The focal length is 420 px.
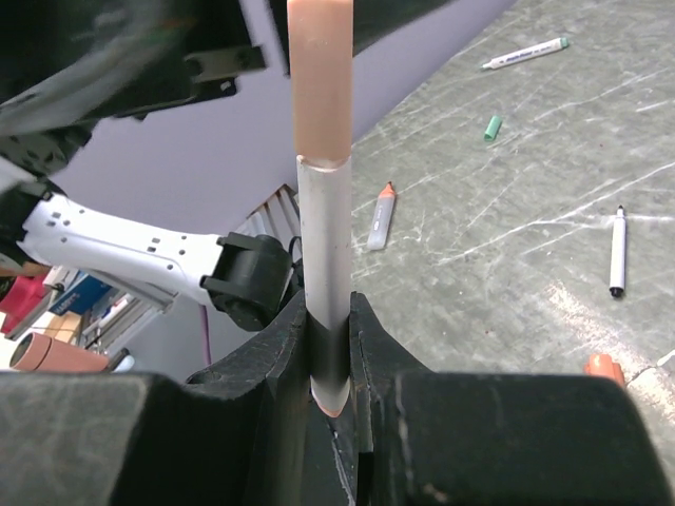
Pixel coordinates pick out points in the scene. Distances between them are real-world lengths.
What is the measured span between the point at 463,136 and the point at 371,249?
189 mm

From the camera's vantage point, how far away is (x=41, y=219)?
0.397m

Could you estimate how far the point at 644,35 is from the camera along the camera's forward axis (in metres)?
0.450

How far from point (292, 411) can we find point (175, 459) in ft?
0.169

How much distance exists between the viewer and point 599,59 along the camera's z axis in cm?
46.9

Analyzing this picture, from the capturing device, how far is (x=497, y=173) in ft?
1.541

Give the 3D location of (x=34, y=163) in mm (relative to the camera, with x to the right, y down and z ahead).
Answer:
(-194, -54, 256)

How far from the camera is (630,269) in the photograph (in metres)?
0.336

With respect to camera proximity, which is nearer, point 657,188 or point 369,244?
point 657,188

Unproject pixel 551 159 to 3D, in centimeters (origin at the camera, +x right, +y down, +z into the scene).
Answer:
(21.8, -9.7, 43.6)

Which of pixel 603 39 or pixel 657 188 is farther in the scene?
pixel 603 39

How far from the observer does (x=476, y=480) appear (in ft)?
0.097

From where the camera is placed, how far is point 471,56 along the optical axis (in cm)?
61.5

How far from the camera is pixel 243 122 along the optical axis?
63.3 centimetres

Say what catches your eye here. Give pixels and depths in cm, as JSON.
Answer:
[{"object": "peach cap", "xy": [319, 79], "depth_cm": 7.9}, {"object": "pen", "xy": [324, 244], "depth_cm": 10.1}]

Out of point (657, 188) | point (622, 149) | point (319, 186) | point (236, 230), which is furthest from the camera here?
point (236, 230)

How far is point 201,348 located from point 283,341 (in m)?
0.571

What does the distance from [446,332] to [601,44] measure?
386 millimetres
